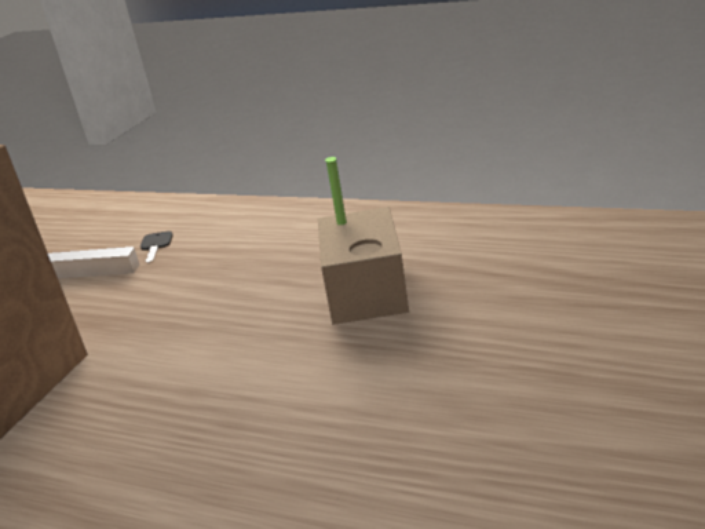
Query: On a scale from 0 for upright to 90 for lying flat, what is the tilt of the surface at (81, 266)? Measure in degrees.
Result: About 1°.
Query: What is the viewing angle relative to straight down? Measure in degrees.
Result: About 60°.
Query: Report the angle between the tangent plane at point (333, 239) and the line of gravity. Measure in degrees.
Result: About 90°.
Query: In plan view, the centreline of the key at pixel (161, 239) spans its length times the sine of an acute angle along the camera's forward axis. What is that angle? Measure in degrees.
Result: About 87°.
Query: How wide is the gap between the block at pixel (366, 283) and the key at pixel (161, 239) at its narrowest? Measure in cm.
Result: About 16.6 cm.
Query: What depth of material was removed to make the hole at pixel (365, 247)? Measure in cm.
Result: About 0.4 cm.
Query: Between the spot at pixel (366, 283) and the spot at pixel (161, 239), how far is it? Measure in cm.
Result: About 25.4 cm.
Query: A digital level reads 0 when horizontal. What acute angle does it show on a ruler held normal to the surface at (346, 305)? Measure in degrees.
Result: About 0°.
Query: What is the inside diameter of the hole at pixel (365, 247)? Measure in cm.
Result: About 2.4 cm.
